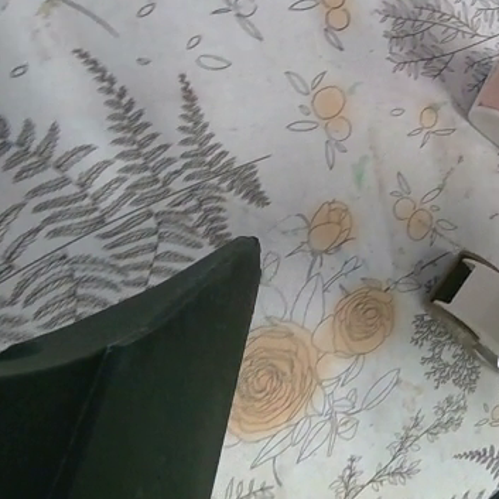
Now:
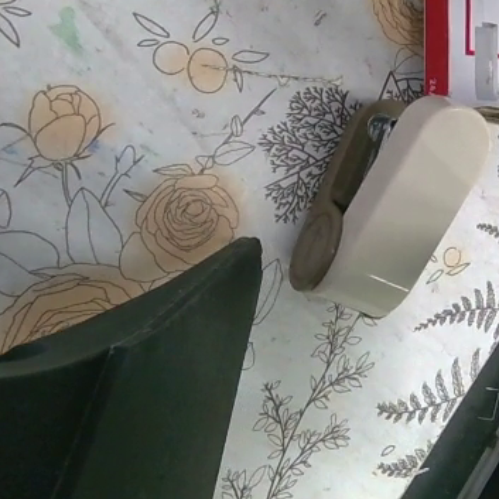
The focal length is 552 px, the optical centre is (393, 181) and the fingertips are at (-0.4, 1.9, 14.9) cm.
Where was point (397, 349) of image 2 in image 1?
[437, 467]
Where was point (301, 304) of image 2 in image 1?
[397, 407]
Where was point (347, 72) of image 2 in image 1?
[493, 257]
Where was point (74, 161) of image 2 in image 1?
[322, 254]
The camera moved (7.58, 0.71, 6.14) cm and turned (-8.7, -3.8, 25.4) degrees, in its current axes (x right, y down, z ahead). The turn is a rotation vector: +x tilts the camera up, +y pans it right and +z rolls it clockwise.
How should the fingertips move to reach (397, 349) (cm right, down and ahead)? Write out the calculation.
Same point in image 1: (437, 467)
Lens distortion: small
Corrected for the turn = (437, 467) rotated by (8.7, 3.8, -25.4) degrees = (565, 322)
Parallax in x = 565 - 397 = 168 px
Pixels from centre = 565 - 393 = 172 px
Depth = (focal length * move right - pixels from centre * move ahead) / parallax = (552 * 7.58 - 172 * 6.14) / 168 = (4184.16 - 1056.08) / 168 = 3128.08 / 168 = 18.6 cm
Right of the camera = (x - centre x) * depth / focal length = (397 - 393) * 18.6 / 552 = 0.1 cm
Down from the camera = (y - centre y) * depth / focal length = (349 - 181) * 18.6 / 552 = 5.7 cm
From the fingertips = (right, down, depth) - fingertips = (0.1, 5.7, 18.6) - (-0.4, 1.9, 14.9) = (0.5, 3.8, 3.7) cm
If I closed now, would that point be between the fingertips? no
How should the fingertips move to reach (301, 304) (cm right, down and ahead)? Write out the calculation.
Same point in image 1: (397, 407)
Lens distortion: small
Corrected for the turn = (397, 407) rotated by (8.7, 3.8, -25.4) degrees = (507, 288)
Parallax in x = 507 - 301 = 206 px
Pixels from centre = 507 - 393 = 114 px
Depth = (focal length * move right - pixels from centre * move ahead) / parallax = (552 * 7.58 - 114 * 6.14) / 206 = (4184.16 - 699.96) / 206 = 3484.2 / 206 = 16.9 cm
Right of the camera = (x - centre x) * depth / focal length = (301 - 393) * 16.9 / 552 = -2.8 cm
Down from the camera = (y - centre y) * depth / focal length = (304 - 181) * 16.9 / 552 = 3.8 cm
From the fingertips = (right, down, depth) - fingertips = (-2.8, 3.8, 16.9) - (-0.4, 1.9, 14.9) = (-2.4, 1.9, 2.0) cm
If I closed now, would that point be between the fingertips? no
